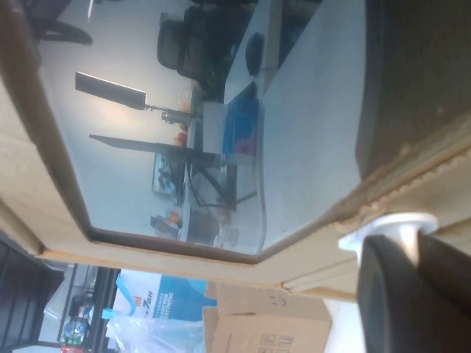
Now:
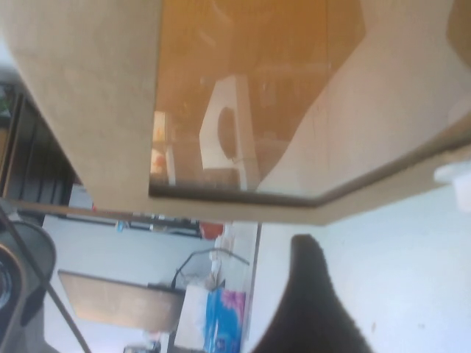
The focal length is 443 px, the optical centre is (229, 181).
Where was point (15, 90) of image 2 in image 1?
out of view
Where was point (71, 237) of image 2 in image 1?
out of view
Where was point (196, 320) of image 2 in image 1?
out of view
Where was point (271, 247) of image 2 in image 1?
out of view
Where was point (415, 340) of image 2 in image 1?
out of view
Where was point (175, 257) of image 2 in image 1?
out of view
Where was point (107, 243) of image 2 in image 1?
out of view
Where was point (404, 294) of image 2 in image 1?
out of view
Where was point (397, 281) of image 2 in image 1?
out of view
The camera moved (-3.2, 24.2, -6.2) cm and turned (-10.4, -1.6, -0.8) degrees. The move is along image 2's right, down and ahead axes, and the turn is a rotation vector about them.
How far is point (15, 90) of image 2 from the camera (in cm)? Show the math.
In image 1: out of view, so can't triangulate
Depth ≈ 193.1 cm
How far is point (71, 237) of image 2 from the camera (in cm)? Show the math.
In image 1: out of view, so can't triangulate
Depth ≈ 275.3 cm
